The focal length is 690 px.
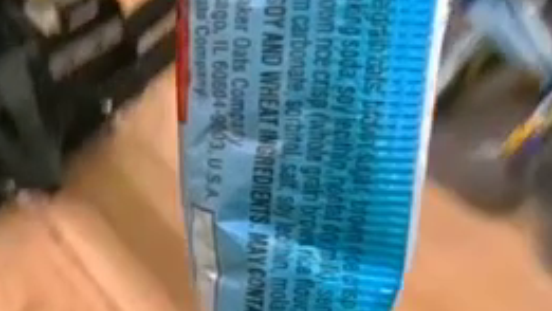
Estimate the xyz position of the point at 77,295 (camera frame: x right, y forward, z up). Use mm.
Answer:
(-153, 508, -107)

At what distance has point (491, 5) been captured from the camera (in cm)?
48.6

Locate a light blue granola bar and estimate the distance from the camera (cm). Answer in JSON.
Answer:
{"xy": [307, 168], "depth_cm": 7.2}

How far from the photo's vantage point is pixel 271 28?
71mm

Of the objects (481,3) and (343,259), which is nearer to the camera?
(343,259)

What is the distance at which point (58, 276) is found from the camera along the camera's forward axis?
0.522 metres

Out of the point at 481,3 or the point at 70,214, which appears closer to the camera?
the point at 481,3

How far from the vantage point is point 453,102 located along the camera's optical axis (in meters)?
0.527

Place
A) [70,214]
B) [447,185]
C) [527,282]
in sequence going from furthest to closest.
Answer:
[70,214]
[447,185]
[527,282]

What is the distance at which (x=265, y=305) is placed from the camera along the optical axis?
7.5cm

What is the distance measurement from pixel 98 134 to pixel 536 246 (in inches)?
14.29

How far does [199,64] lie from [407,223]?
0.027 m

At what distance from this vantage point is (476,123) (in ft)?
1.678

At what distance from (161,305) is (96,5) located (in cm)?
21.5

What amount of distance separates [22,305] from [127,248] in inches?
3.77

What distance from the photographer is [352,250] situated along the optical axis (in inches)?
2.89

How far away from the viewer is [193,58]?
73mm

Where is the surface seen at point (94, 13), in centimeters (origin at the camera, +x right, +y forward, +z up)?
(-10.4, 39.3, 8.0)
